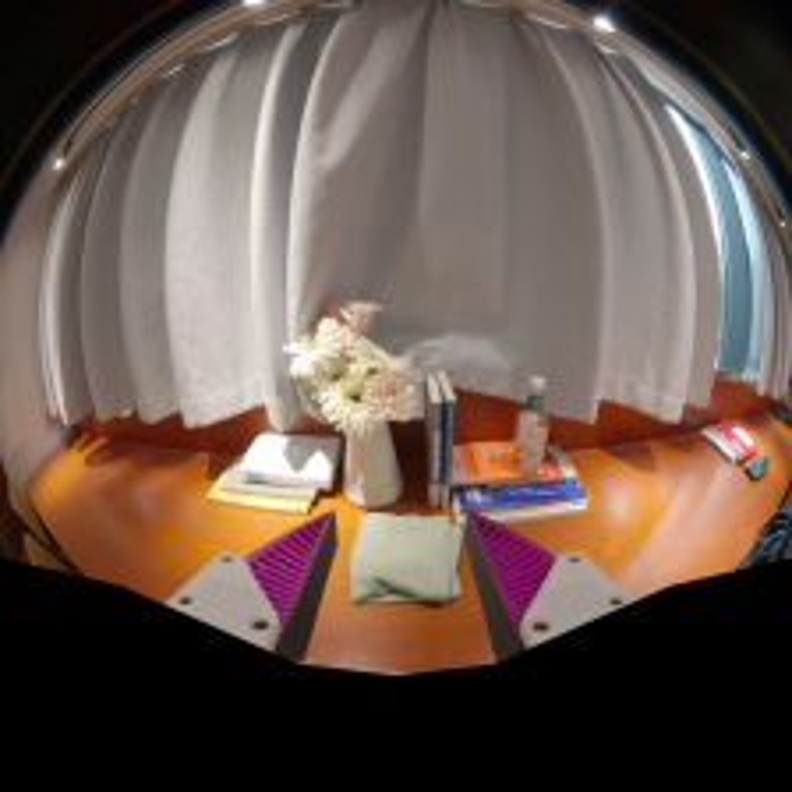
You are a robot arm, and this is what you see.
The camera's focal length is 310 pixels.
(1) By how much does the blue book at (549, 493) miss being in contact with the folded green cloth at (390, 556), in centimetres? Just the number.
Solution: 5
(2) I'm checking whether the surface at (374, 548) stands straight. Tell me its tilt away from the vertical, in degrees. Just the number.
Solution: 88
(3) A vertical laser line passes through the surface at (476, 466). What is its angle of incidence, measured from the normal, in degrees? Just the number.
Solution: 2
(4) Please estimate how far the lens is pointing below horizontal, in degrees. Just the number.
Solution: 23
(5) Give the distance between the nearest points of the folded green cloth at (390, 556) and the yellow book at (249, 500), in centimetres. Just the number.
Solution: 12
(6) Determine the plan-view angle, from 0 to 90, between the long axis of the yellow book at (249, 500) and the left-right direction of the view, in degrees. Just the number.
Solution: 4
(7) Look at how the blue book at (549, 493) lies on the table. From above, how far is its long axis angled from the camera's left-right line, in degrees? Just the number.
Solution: 4
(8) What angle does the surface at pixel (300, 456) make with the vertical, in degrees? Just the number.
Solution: 82
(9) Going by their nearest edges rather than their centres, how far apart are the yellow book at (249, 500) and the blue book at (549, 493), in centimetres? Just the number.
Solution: 30
